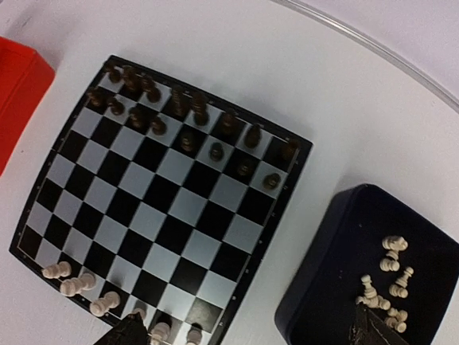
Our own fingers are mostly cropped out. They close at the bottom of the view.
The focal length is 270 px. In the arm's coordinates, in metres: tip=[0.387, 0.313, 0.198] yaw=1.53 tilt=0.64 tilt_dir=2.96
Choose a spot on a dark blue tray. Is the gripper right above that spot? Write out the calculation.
Dark blue tray: at (334, 271)
Where the gripper would land: (229, 273)
Offset right in the image ≈ 0.121 m
Offset up in the image ≈ -0.006 m
Image right, in the arm's axes = (cos(yaw), sin(yaw)) = (cos(1.53), sin(1.53)) = (0.041, 0.999)
Image up, in the arm's axes = (-sin(yaw), cos(yaw)) = (-0.999, 0.041)
Move = offset right * image right + offset up * image up = 0.121 * (0.041, 0.999) + (-0.006) * (-0.999, 0.041) = (0.011, 0.121) m
New position = tip + move = (0.387, 0.313) + (0.011, 0.121) = (0.398, 0.434) m
Distance to move = sqrt(0.011^2 + 0.121^2) = 0.121 m
Lined up (within 0.02 m)? 0.121 >= 0.02, so no
